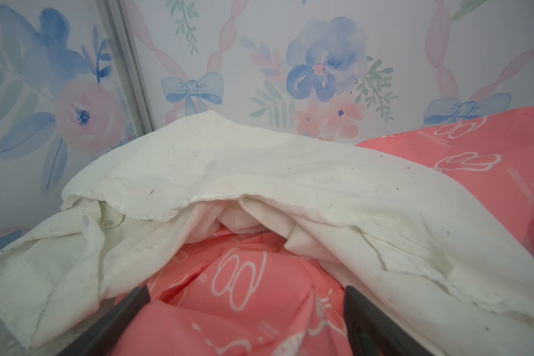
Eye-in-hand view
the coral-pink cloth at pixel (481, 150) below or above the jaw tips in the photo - above
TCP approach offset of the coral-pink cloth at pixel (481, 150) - 12.2 cm
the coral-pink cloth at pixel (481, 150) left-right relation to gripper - right
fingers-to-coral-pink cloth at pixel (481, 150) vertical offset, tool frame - 2.7 cm up
